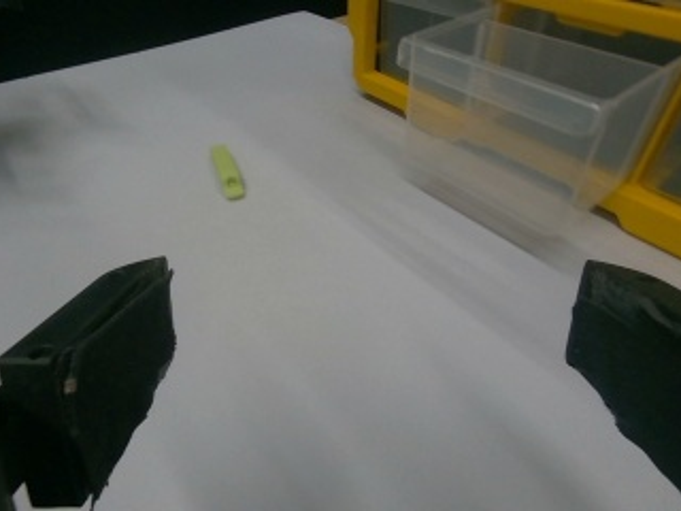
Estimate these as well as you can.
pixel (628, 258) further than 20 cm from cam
Yes.
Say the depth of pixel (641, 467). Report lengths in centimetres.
18.9 cm.
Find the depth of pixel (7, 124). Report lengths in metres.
0.407 m.
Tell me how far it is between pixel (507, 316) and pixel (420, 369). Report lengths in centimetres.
6.0 cm.
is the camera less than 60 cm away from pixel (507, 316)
Yes.
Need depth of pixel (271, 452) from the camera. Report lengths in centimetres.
19.3 cm.
